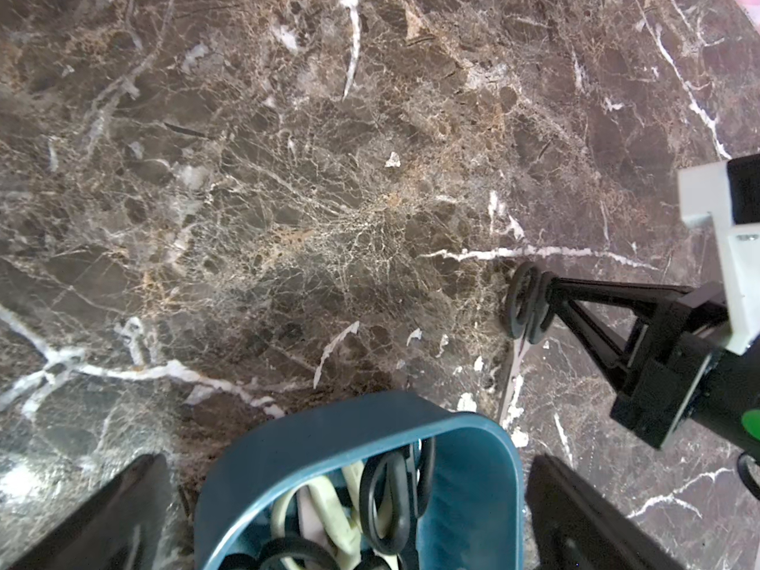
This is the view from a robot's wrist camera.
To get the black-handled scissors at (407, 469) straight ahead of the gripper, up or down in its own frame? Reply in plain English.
For pointing at the black-handled scissors at (407, 469), the required vertical shift in the end effector's frame is down.

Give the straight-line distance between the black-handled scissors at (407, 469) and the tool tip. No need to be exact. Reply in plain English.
Measured at the fingertips, my distance to the black-handled scissors at (407, 469) is 5 in.

